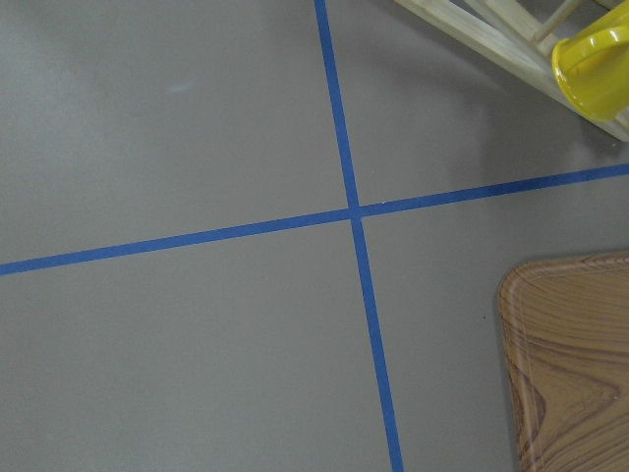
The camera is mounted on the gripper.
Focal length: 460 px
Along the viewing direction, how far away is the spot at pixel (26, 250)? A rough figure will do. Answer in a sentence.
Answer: The range from the camera to the spot at pixel (26, 250) is 42 cm.
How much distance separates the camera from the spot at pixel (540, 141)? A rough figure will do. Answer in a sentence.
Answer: The spot at pixel (540, 141) appears at a camera distance of 41 cm.
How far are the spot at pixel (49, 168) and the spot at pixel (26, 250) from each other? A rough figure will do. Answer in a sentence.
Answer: Measured point to point, the spot at pixel (49, 168) and the spot at pixel (26, 250) are 8 cm apart.
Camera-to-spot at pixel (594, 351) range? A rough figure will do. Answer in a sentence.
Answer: Measured from the camera, the spot at pixel (594, 351) is 38 cm away.
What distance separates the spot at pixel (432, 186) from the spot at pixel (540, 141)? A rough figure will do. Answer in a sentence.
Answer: Taking depth into account, the spot at pixel (432, 186) and the spot at pixel (540, 141) are 10 cm apart.
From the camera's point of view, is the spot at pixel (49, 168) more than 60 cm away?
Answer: No.
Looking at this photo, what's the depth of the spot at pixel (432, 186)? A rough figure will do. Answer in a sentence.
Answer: Relative to the camera, the spot at pixel (432, 186) sits at a depth of 41 cm.
